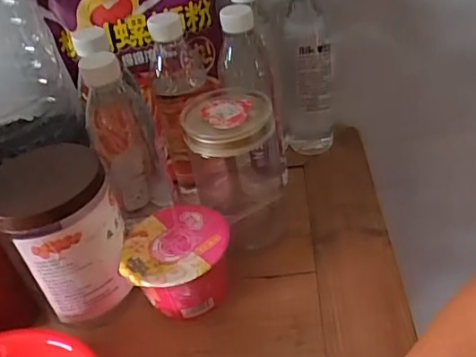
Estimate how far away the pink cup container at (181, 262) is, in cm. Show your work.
Opposite edges: (174, 205), (174, 318)
Physical size ≈ 10.8 cm
Size in the image = 318 - 205 = 113 px
Focal length ≈ 520 px
Depth = focal length · physical size / size in the image = 520 · 10.8 / 113 = 49.7 cm
